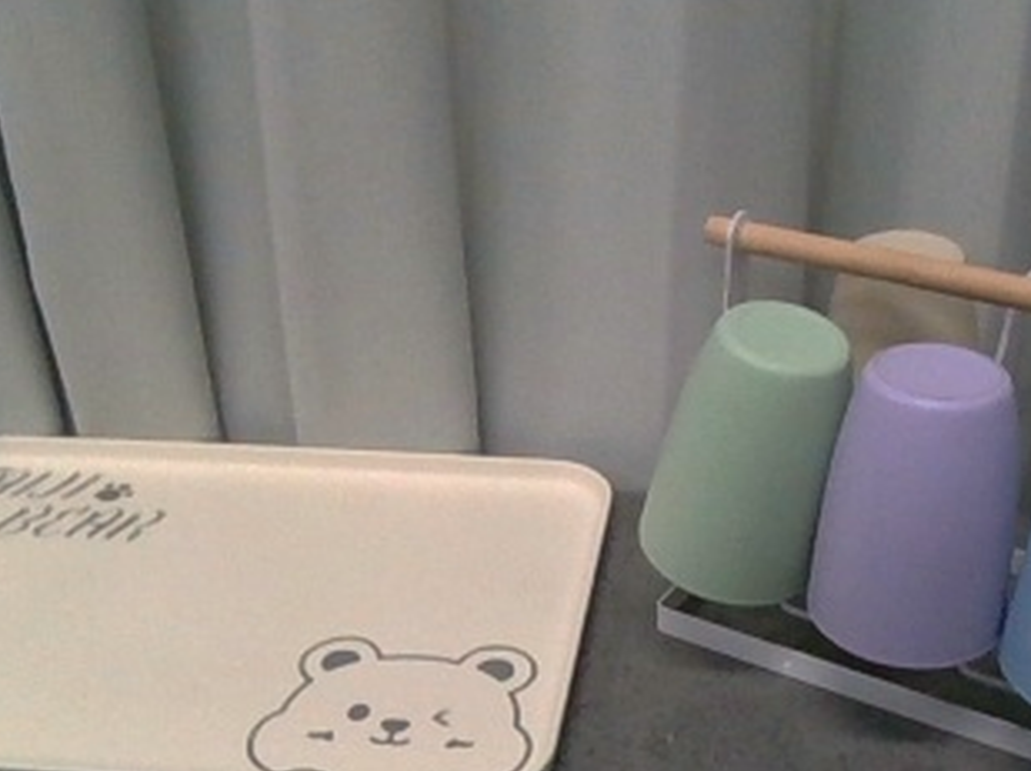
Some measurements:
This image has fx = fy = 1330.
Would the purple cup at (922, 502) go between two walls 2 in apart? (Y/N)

N

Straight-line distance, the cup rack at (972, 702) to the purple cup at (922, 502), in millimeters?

109 mm

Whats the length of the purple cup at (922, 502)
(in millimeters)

122 mm

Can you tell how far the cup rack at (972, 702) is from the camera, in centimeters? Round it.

54 cm

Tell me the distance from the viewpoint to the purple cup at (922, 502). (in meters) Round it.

0.47 m

